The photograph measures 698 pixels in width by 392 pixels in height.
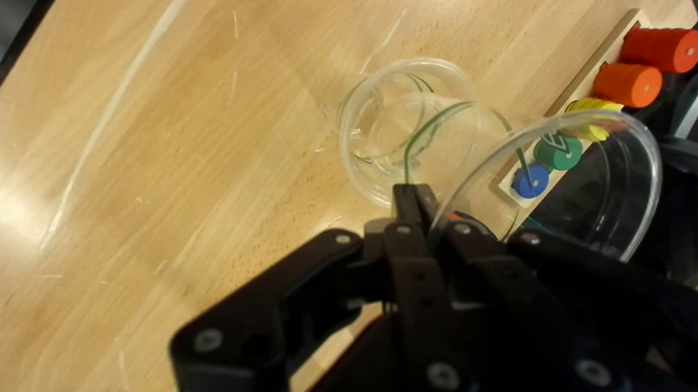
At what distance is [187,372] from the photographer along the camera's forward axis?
7.5 cm

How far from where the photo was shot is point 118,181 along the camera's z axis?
0.306 m

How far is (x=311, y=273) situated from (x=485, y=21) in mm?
325

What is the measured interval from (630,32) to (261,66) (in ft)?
1.141

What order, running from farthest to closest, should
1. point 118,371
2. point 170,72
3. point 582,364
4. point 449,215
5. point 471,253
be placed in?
1. point 118,371
2. point 170,72
3. point 449,215
4. point 471,253
5. point 582,364

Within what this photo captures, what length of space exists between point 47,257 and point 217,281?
128 mm

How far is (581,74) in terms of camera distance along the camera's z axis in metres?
0.391

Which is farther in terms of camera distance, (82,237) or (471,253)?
(82,237)

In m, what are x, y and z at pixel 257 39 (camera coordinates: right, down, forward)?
(-0.069, -0.119, 0.301)

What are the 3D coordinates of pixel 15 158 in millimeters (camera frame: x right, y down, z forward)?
(-236, -28, 283)

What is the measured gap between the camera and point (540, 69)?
1.242ft

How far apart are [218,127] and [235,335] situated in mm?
257

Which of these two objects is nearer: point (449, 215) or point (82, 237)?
point (449, 215)

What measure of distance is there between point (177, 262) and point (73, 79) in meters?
0.157

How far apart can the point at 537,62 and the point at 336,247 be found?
13.66 inches

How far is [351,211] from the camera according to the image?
0.371m

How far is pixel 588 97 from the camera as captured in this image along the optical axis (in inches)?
15.70

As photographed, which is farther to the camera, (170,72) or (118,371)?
(118,371)

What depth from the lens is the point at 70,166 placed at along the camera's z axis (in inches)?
11.57

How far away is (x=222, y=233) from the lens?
0.343 m

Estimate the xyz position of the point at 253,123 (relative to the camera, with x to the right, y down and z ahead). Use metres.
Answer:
(-0.077, -0.059, 0.320)

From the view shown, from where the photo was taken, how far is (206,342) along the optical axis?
0.081 m

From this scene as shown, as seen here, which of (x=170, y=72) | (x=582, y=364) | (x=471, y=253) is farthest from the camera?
(x=170, y=72)
